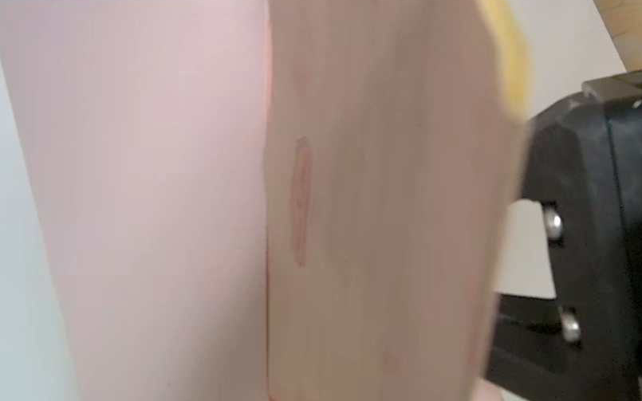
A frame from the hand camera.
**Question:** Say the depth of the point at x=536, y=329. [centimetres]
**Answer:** 13.2 centimetres

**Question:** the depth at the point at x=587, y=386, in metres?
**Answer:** 0.115 metres

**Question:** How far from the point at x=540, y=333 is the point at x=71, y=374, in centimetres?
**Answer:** 24.3 centimetres

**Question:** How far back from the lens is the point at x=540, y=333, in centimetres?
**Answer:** 13.0 centimetres

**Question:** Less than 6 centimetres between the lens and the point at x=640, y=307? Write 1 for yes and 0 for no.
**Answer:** 0

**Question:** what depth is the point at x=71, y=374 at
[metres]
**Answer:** 0.294 metres

